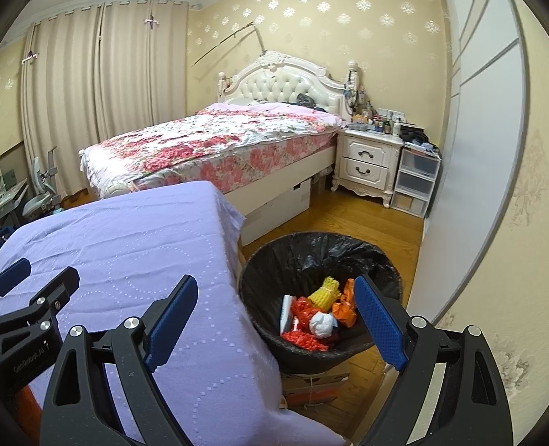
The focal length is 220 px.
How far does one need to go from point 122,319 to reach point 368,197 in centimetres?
191.5

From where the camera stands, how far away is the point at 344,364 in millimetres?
436

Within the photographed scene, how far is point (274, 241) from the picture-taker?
42.4 cm

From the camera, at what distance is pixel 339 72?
169.4 centimetres

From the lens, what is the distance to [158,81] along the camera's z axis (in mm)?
2261

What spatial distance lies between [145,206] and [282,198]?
3.266 ft

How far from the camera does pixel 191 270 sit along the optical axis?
258mm

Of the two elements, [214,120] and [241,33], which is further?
[241,33]

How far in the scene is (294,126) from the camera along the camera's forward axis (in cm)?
125.1

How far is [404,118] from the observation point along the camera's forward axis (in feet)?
5.080

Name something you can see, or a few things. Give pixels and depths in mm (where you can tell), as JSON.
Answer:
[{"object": "trash bin", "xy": [272, 271], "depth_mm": 410}, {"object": "white nightstand", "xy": [367, 164], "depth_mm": 1568}, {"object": "white crumpled ball", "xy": [321, 324], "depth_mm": 321}, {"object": "floral cover", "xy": [211, 146], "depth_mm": 842}, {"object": "purple-covered table", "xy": [133, 246], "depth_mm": 295}, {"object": "wardrobe", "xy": [464, 161]}]

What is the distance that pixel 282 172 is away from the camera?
1234 mm

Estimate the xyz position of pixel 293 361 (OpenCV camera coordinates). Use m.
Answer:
(0.024, 0.184, 0.251)

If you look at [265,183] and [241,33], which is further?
[241,33]

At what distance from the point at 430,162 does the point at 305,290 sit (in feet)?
4.993

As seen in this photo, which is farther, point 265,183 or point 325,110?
point 325,110

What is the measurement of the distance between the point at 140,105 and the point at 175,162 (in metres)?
2.483

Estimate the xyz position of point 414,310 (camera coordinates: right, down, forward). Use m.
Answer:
(0.536, 0.340, 0.672)
